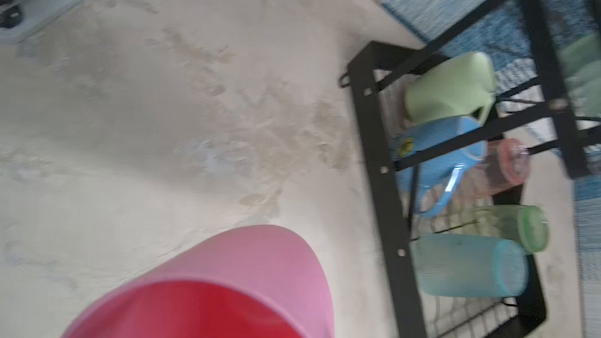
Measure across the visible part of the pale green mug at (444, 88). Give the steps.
Physical size ≈ 12.4 cm
Edge pixels: (408, 88), (496, 88)
Apparent size = 496 - 408 = 88 px
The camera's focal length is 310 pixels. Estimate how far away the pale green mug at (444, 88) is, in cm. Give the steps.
Depth = focal length * physical size / apparent size = 310 * 12.4 / 88 = 43.7 cm
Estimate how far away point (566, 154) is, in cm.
23.3
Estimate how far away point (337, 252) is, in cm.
38.4
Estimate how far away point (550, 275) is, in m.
0.65
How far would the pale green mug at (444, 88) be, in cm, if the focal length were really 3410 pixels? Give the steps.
Depth = focal length * physical size / apparent size = 3410 * 12.4 / 88 = 480.5 cm
